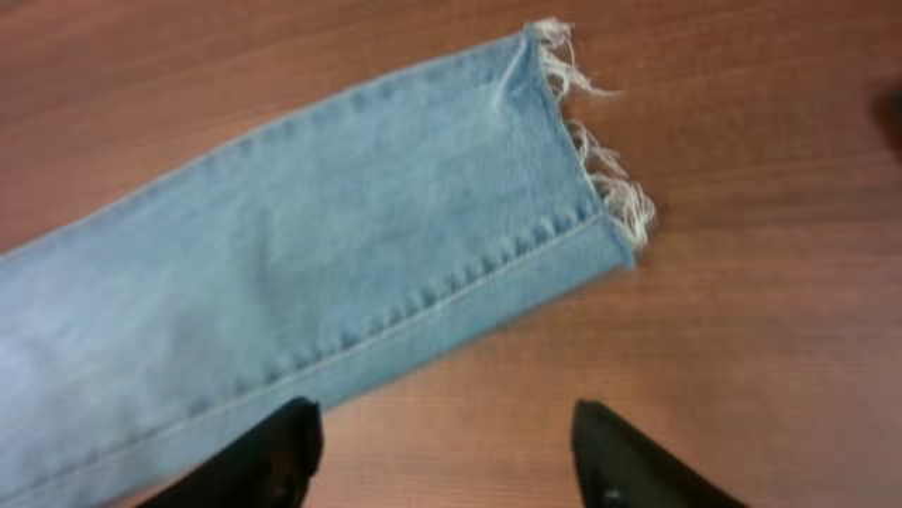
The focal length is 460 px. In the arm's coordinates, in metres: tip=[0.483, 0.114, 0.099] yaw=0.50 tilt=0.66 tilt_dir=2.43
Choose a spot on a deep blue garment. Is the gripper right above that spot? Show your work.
Deep blue garment: pixel (396, 218)
Where the gripper would land: (514, 377)
Error right in the picture ~ -0.057 m
Error up in the picture ~ 0.075 m
Picture right, in the arm's axes = (cos(yaw), sin(yaw)) = (cos(0.50), sin(0.50)) = (0.878, 0.479)
Picture up, in the arm's axes = (-sin(yaw), cos(yaw)) = (-0.479, 0.878)
Move = error right * picture right + error up * picture up = -0.057 * (0.878, 0.479) + 0.075 * (-0.479, 0.878) = (-0.086, 0.039) m
New position = tip + move = (0.483, 0.114) + (-0.086, 0.039) = (0.397, 0.153) m
Distance to move = sqrt((-0.086)**2 + 0.039**2) = 0.094 m
Lined up (within 0.02 m)? 0.094 >= 0.02, so no
